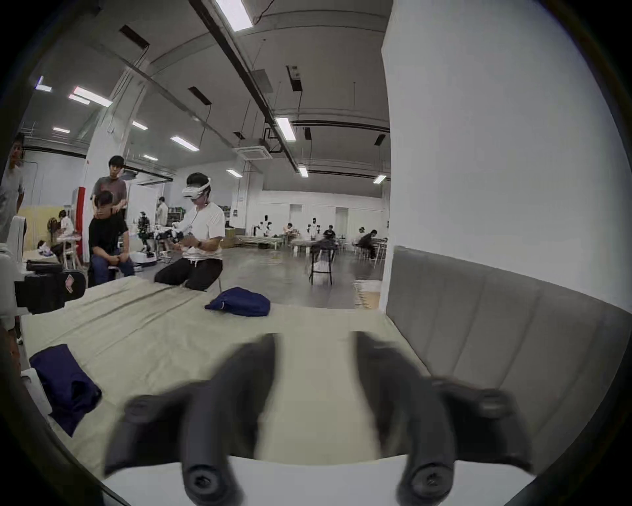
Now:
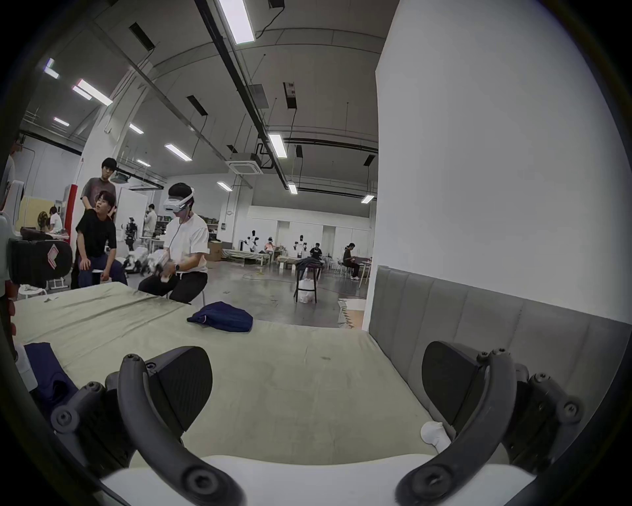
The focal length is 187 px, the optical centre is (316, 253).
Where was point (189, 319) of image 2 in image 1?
[207, 307]
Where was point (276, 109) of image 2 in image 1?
[280, 93]
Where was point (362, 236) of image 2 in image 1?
[376, 217]
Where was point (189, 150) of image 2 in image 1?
[195, 140]
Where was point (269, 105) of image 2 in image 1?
[273, 89]
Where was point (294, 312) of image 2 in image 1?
[309, 294]
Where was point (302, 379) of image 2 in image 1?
[322, 360]
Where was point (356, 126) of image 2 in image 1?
[365, 106]
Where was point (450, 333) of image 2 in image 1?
[468, 314]
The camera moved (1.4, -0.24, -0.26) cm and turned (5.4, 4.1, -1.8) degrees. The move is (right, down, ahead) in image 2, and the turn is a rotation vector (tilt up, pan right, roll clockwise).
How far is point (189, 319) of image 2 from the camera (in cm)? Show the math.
Same point in image 1: (207, 307)
Lens distortion: too large to triangulate
Depth by eye ≈ 75.8 cm
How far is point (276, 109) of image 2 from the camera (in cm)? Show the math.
Same point in image 1: (280, 93)
Lens distortion: too large to triangulate
Depth by eye ≈ 489.1 cm
